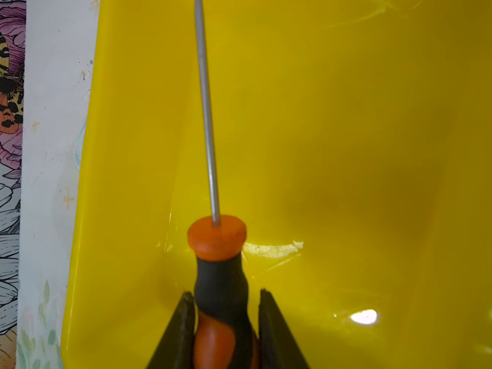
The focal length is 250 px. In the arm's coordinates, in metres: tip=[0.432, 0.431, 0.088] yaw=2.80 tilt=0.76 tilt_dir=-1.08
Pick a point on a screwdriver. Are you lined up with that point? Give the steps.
Screwdriver: at (225, 336)
Spot straight below the gripper: (288, 252)
Error right in the image ≈ 0.012 m (as if seen from straight overhead; perspective puts the point's pixel left of the landing spot)
Error up in the image ≈ 0.002 m
Image right, in the arm's axes = (cos(yaw), sin(yaw)) = (cos(2.80), sin(2.80)) = (-0.942, 0.335)
Image up, in the arm's axes = (-sin(yaw), cos(yaw)) = (-0.335, -0.942)
Move = error right * image right + error up * image up = 0.012 * (-0.942, 0.335) + 0.002 * (-0.335, -0.942) = (-0.012, 0.002) m
Goal = tip + move = (0.432, 0.431) + (-0.012, 0.002) = (0.420, 0.433) m
Length of the move = sqrt((-0.012)^2 + 0.002^2) = 0.012 m
Lined up (within 0.02 m)? 0.012 < 0.02, so yes
